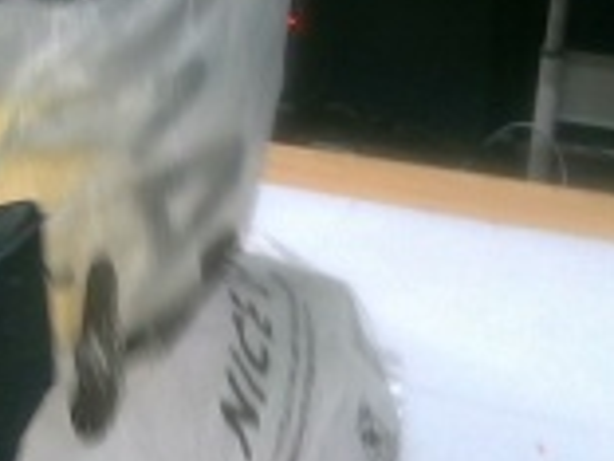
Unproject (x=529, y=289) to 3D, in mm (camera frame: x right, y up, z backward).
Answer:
(106, -28, -408)

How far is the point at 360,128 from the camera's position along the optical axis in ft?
7.017

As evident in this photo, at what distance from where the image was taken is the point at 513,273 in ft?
1.385

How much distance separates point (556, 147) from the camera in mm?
1757

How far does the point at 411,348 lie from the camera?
1.180ft

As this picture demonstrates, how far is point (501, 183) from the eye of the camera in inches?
21.13

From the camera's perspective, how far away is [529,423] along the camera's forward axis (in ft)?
1.035

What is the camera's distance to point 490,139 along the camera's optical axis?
1885 millimetres

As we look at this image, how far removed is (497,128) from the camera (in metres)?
1.861

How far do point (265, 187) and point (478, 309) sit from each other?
0.587 ft

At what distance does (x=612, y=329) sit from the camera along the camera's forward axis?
372 mm

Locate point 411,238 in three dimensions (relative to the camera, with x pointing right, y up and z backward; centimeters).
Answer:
(5.6, -0.4, -46.0)

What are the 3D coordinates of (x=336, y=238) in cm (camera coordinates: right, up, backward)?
(1.6, -0.4, -46.2)

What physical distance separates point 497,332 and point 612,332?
0.049 m
